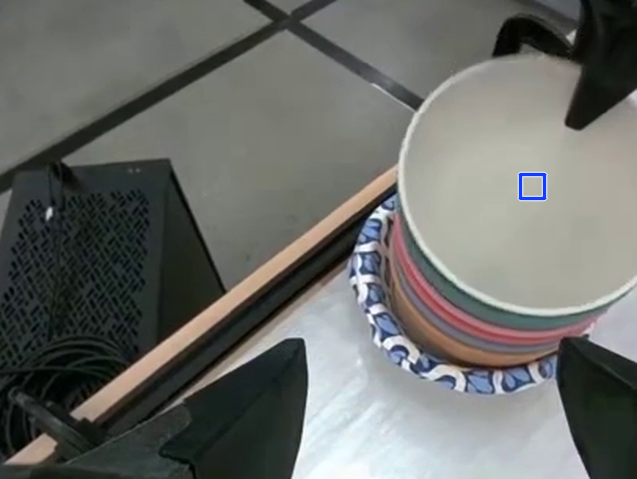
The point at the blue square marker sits 254 millimetres from the gripper's fingertips.
